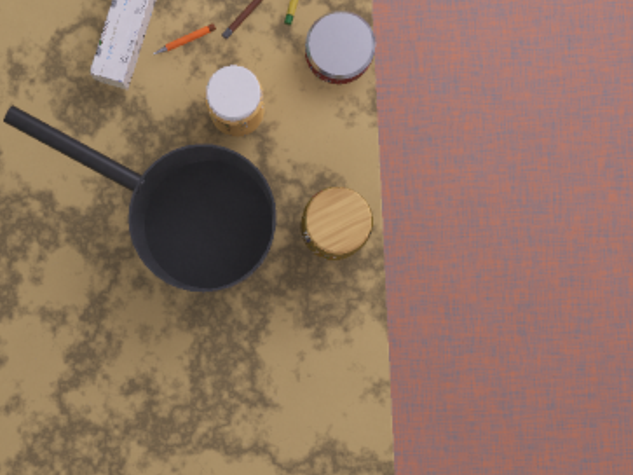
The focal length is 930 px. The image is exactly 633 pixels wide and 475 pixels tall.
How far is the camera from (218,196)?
3.763ft

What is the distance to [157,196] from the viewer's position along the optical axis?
3.753ft

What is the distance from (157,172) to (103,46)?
173 mm

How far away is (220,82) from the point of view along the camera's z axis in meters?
1.06

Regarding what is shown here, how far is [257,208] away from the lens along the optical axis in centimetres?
114.8

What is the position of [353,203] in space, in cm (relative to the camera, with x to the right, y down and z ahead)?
(4.1, -3.8, 105.5)

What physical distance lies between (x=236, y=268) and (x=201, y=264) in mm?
43

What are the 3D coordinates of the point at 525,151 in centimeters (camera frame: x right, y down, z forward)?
(40.1, -16.6, 183.0)

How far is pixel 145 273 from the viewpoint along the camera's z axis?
1141 mm

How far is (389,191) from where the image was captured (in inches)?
71.44

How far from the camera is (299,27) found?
46.07 inches

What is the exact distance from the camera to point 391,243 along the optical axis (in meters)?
1.81

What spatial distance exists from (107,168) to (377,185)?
0.33 meters

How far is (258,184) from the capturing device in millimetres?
1139

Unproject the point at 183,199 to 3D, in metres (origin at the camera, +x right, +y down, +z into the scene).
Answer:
(-0.164, -0.047, 1.145)
